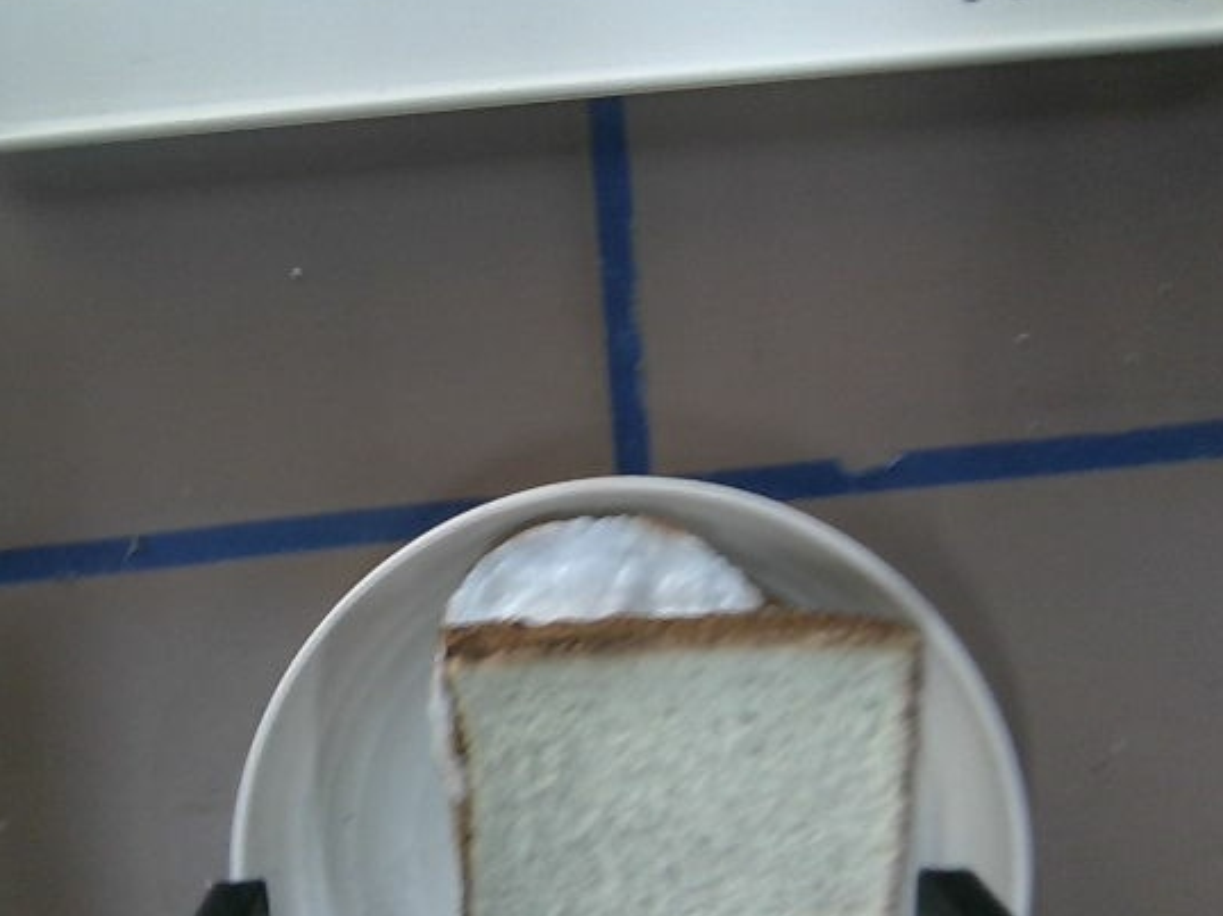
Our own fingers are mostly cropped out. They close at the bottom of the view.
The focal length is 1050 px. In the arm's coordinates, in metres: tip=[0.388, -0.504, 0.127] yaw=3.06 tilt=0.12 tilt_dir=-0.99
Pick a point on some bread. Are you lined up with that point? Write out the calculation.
Bread: pixel (680, 801)
Where the gripper would land: (587, 774)
Gap right in the picture ≈ 0.021 m
Gap up in the picture ≈ -0.007 m
Picture right, in the arm's axes = (cos(yaw), sin(yaw)) = (cos(3.06), sin(3.06)) = (-0.997, 0.082)
Picture up, in the arm's axes = (-sin(yaw), cos(yaw)) = (-0.082, -0.997)
Move = gap right × picture right + gap up × picture up = 0.021 × (-0.997, 0.082) + (-0.007) × (-0.082, -0.997) = (-0.020, 0.009) m
Target = tip + move = (0.388, -0.504) + (-0.020, 0.009) = (0.368, -0.495) m
Distance to move = √((-0.020)² + 0.009²) = 0.022 m
Lined up (within 0.02 m)? 0.022 ≥ 0.02, so no
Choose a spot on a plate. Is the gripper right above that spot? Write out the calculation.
Plate: pixel (344, 821)
Where the gripper would land: (587, 774)
Gap right in the picture ≈ -0.066 m
Gap up in the picture ≈ -0.023 m
Picture right, in the arm's axes = (cos(yaw), sin(yaw)) = (cos(3.06), sin(3.06)) = (-0.997, 0.082)
Picture up, in the arm's axes = (-sin(yaw), cos(yaw)) = (-0.082, -0.997)
Move = gap right × picture right + gap up × picture up = -0.066 × (-0.997, 0.082) + (-0.023) × (-0.082, -0.997) = (0.068, 0.018) m
Target = tip + move = (0.388, -0.504) + (0.068, 0.018) = (0.456, -0.486) m
Distance to move = √(0.068² + 0.018²) = 0.070 m
Lined up (within 0.02 m)? 0.070 ≥ 0.02, so no
